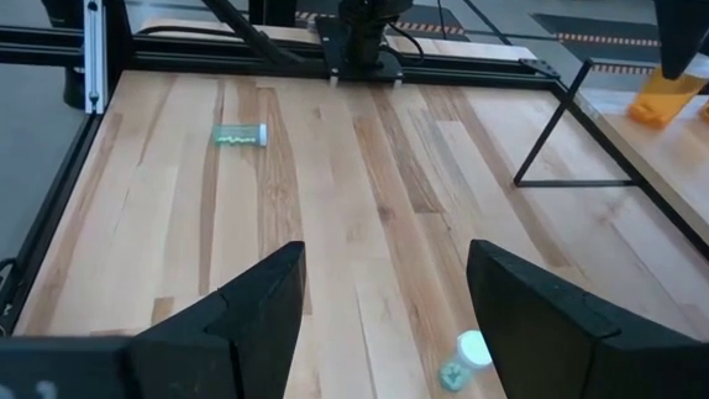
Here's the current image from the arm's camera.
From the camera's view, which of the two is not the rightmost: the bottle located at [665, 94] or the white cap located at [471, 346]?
the white cap
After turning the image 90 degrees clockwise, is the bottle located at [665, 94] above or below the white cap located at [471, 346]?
below
